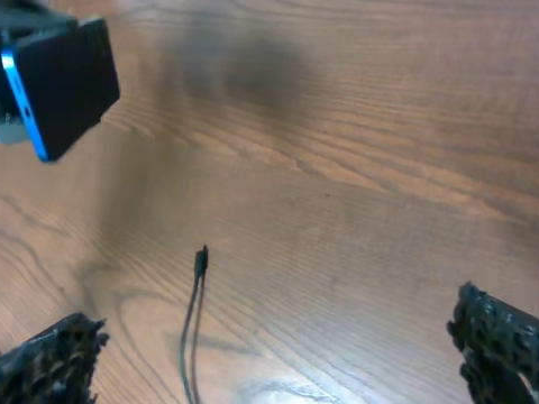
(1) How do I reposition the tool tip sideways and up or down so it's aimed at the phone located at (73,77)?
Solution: 5.6 in left, 1.6 in up
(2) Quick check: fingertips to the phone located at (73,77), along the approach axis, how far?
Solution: 8.4 in
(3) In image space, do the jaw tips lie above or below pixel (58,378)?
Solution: above
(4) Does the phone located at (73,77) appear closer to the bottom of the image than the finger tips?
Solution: no
